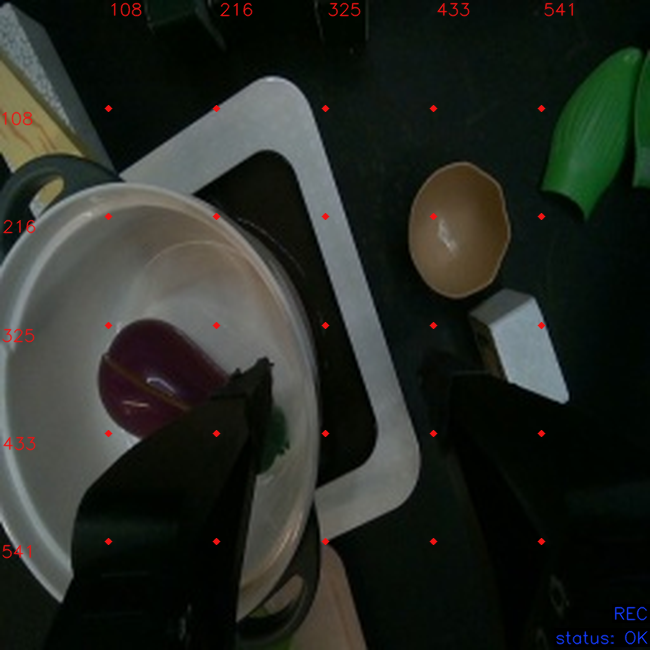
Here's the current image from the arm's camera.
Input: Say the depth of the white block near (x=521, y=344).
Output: 0.161 m
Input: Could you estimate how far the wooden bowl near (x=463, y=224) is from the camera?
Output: 0.177 m
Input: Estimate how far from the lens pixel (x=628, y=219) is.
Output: 0.184 m
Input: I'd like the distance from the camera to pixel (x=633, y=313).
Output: 0.187 m
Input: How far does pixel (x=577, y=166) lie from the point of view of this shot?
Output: 0.177 m
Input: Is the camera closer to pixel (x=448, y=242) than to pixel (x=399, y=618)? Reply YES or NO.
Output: YES
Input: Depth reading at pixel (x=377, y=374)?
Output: 0.185 m
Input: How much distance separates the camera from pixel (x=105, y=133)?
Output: 0.196 m
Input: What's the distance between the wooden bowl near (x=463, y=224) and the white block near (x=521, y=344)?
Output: 0.046 m
